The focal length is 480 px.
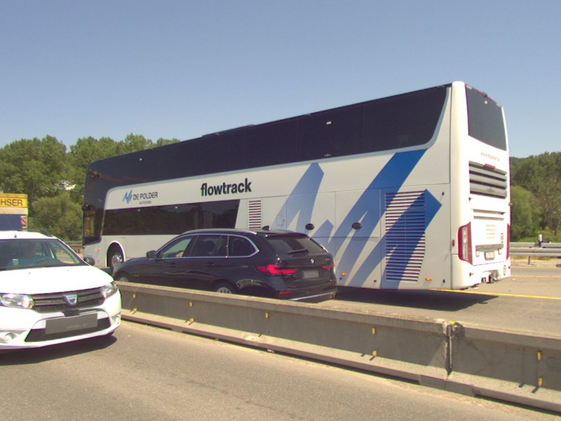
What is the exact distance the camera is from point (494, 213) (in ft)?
27.4

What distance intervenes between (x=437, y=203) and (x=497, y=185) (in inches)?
47.3

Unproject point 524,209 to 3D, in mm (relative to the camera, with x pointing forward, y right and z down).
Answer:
(9638, 4916, -23)

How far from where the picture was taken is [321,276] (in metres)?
7.21

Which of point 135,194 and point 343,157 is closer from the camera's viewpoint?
point 343,157

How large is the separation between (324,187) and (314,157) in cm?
67

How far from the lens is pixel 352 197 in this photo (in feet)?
31.2

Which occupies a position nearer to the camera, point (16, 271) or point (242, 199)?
point (16, 271)

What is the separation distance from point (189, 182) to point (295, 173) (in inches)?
146

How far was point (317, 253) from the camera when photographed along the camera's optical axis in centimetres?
729

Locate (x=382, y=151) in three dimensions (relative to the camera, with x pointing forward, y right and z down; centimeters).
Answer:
(896, 191, -106)

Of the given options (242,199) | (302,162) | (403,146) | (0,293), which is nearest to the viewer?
(0,293)

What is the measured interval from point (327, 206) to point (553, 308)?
4480 mm

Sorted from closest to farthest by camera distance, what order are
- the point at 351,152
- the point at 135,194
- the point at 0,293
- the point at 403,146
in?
the point at 0,293
the point at 403,146
the point at 351,152
the point at 135,194

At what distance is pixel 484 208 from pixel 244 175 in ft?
18.5

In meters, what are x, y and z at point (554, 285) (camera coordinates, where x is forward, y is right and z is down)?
(11.86, 6.85, 1.82)

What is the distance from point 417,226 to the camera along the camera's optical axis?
8.60 meters

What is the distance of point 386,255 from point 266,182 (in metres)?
3.45

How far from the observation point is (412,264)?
8642 mm

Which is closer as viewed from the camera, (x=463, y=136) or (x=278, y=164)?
(x=463, y=136)

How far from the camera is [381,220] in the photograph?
9.06 m

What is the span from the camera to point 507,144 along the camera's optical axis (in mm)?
9042

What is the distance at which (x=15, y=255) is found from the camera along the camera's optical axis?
8.84 meters
